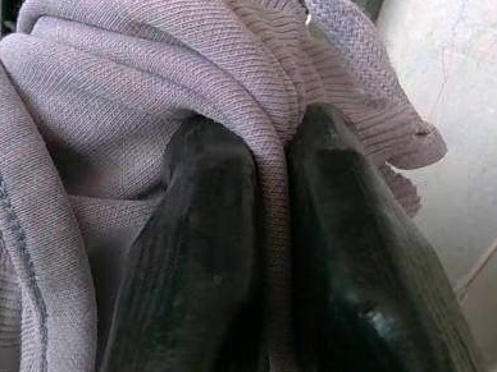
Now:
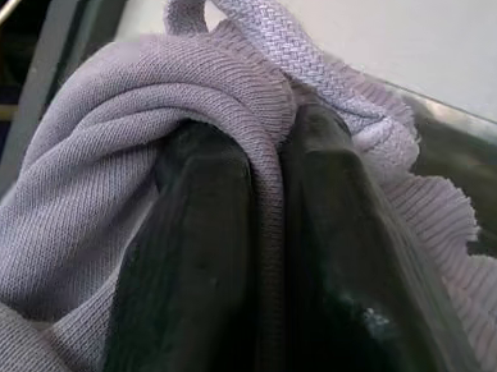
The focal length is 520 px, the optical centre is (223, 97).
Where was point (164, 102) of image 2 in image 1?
moved
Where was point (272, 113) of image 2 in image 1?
moved
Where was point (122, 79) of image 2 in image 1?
moved
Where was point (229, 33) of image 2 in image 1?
moved
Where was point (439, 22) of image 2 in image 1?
out of view
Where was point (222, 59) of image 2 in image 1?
moved
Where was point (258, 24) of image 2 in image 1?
moved
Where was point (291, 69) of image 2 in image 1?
moved
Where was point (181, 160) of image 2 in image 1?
on the gripper
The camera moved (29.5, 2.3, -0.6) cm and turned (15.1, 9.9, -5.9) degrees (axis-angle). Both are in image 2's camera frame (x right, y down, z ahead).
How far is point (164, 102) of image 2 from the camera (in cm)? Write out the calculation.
Match in image 1: it moved, so can't triangulate
Depth ≈ 8.6 cm
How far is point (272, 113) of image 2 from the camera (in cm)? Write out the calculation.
Match in image 1: it moved, so can't triangulate
Depth ≈ 8.1 cm
